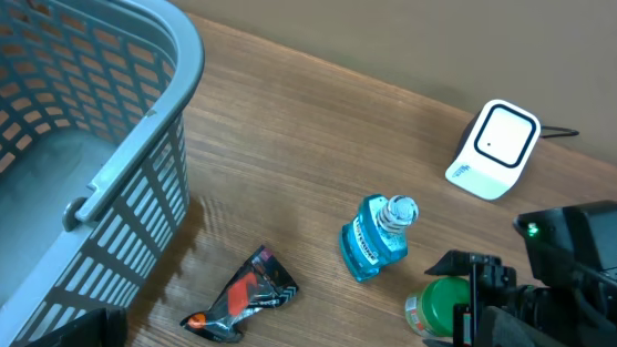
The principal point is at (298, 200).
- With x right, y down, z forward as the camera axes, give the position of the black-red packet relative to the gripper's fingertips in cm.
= (-4.6, 7.7, 35.9)
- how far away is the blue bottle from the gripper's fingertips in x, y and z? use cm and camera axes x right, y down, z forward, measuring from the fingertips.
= (8.4, 1.1, 29.2)
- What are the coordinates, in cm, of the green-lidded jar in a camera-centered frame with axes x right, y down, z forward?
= (15.3, 11.7, 40.8)
